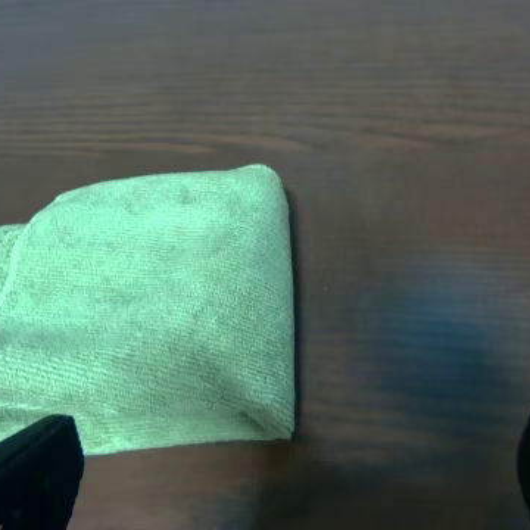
Tell me if the green cloth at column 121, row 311 is further right than the fingers.
=> no
How far does the hand have to reach forward to get level with the green cloth? Use a full sentence.
=> The axial distance from the jaws to the green cloth is 94 mm.
